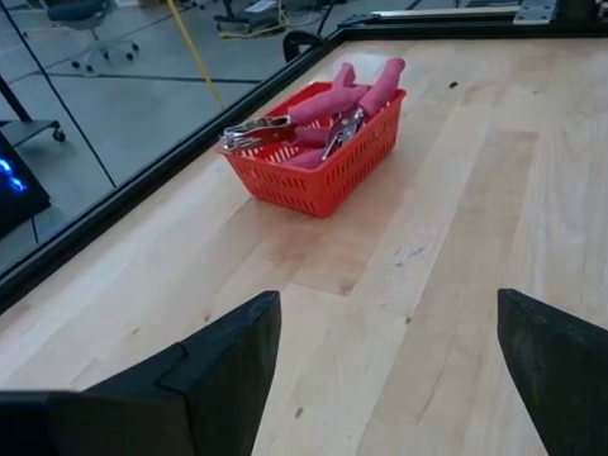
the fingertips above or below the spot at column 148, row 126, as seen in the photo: below
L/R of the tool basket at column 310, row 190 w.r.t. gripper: left
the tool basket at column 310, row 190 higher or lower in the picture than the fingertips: higher
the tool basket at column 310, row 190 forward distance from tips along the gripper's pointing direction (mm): 217
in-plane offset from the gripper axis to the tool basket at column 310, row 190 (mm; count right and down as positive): -39, 23
